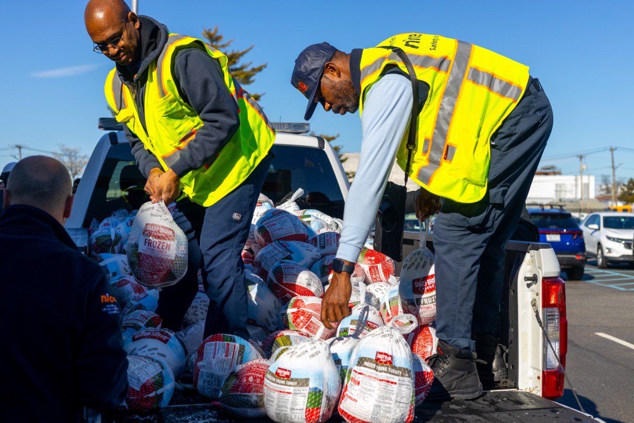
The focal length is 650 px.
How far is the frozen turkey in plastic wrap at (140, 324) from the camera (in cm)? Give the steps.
Opposite edges: (121, 331), (160, 317)
Actual size ≈ 21.1 cm
Size in pixels = sqrt((160 - 121)^2 + (331 - 317)^2) = 41 px
Distance from the camera = focal length * actual size / size in pixels = 650 * 21.1 / 41 = 334.5 cm
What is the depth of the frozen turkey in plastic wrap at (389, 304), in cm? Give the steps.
Opposite edges: (397, 285), (384, 323)
Actual size ≈ 22.3 cm
Size in pixels = sqrt((397 - 384)^2 + (323 - 285)^2) = 40 px
Distance from the camera = focal length * actual size / size in pixels = 650 * 22.3 / 40 = 362.4 cm
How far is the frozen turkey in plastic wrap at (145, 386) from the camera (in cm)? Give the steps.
Opposite edges: (145, 356), (145, 411)
Actual size ≈ 21.4 cm
Size in pixels = 411 - 356 = 55 px
Distance from the camera = focal length * actual size / size in pixels = 650 * 21.4 / 55 = 252.9 cm
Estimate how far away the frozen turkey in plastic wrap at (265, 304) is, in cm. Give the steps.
Opposite edges: (246, 268), (279, 329)
Actual size ≈ 37.9 cm
Size in pixels = sqrt((279 - 246)^2 + (329 - 268)^2) = 69 px
Distance from the camera = focal length * actual size / size in pixels = 650 * 37.9 / 69 = 357.0 cm
